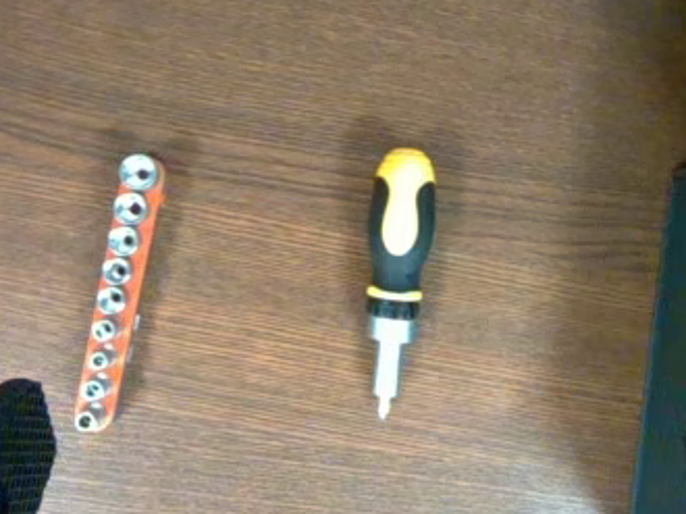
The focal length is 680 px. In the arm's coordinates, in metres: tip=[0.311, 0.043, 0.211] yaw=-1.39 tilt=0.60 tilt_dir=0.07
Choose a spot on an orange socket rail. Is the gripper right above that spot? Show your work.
Orange socket rail: at (138, 202)
Going straight down, the gripper lands at: (334, 314)
Gap right in the image ≈ -0.087 m
Gap up in the image ≈ 0.048 m
Image right, in the arm's axes = (cos(yaw), sin(yaw)) = (cos(-1.39), sin(-1.39)) = (0.180, -0.984)
Image up, in the arm's axes = (-sin(yaw), cos(yaw)) = (0.984, 0.180)
Move = gap right * image right + gap up * image up = -0.087 * (0.180, -0.984) + 0.048 * (0.984, 0.180) = (0.032, 0.094) m
New position = tip + move = (0.311, 0.043) + (0.032, 0.094) = (0.343, 0.137) m
Length of the move = sqrt(0.032^2 + 0.094^2) = 0.099 m
Lined up (within 0.02 m)? 0.099 >= 0.02, so no
